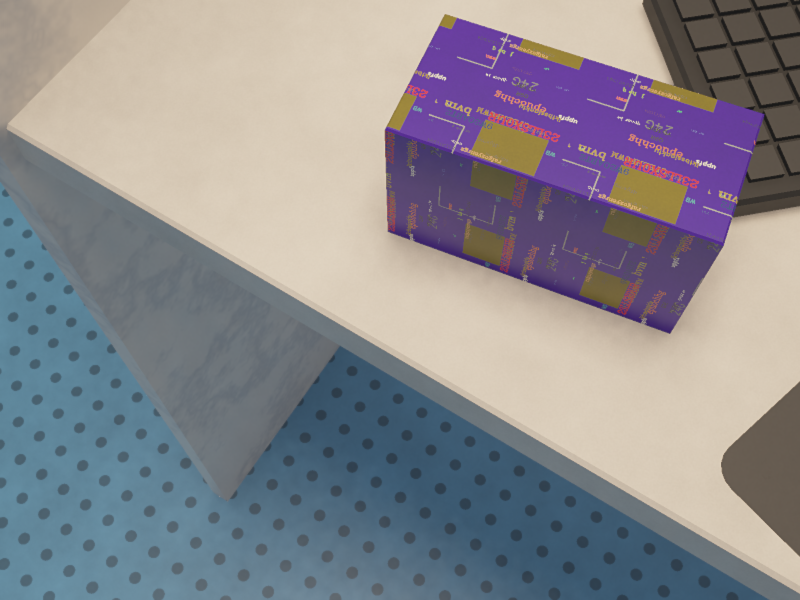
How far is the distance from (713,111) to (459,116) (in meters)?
0.097

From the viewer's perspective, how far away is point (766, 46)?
1.504 feet

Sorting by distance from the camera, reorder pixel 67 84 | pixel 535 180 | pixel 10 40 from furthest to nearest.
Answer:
pixel 67 84
pixel 10 40
pixel 535 180

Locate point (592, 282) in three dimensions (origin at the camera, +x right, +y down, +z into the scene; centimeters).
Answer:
(8.0, -0.7, 40.0)

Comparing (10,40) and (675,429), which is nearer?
(675,429)

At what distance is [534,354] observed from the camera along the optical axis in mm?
408

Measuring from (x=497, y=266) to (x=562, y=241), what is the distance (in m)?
0.045

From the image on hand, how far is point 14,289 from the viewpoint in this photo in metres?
1.190

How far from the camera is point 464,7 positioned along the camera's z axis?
49.3 centimetres

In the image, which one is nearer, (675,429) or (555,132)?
(555,132)

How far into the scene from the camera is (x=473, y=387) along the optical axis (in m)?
0.401

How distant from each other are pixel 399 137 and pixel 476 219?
0.169ft

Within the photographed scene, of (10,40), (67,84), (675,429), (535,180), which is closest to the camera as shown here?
(535,180)

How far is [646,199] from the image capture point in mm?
350

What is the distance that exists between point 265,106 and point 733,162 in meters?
0.223

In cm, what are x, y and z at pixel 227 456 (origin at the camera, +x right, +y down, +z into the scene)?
(-17.9, 16.2, 99.3)

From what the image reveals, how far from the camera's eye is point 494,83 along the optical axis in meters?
0.373

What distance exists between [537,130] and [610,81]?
0.038 meters

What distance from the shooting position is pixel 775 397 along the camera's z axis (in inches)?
15.70

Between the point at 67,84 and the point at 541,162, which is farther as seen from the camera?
the point at 67,84

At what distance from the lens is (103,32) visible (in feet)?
1.597

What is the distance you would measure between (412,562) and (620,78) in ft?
2.516

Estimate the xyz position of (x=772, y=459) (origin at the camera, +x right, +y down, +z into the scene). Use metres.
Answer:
(0.150, 0.064, 0.387)
